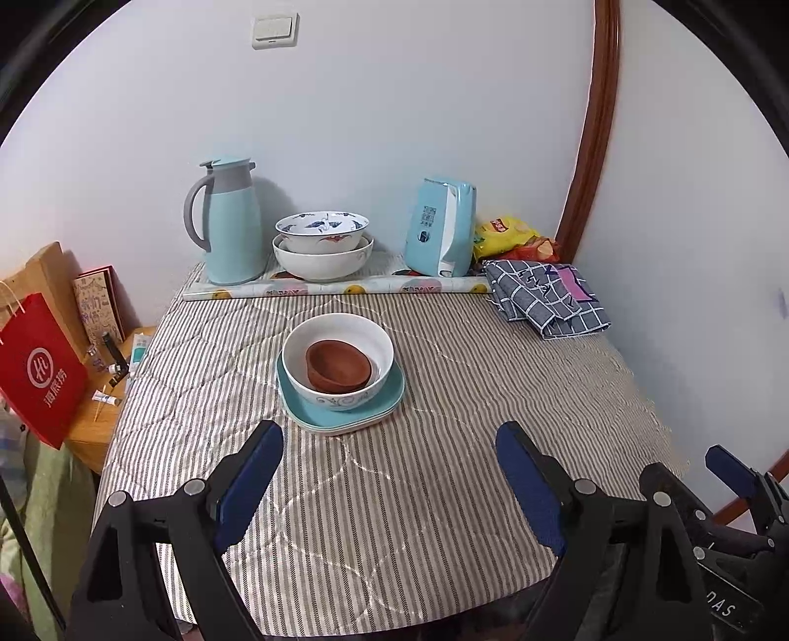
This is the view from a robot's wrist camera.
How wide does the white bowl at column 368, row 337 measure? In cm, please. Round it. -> 12cm
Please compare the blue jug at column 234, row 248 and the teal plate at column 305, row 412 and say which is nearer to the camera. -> The teal plate
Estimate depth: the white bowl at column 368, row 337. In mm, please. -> 360mm
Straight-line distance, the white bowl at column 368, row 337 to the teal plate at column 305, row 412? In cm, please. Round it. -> 12cm
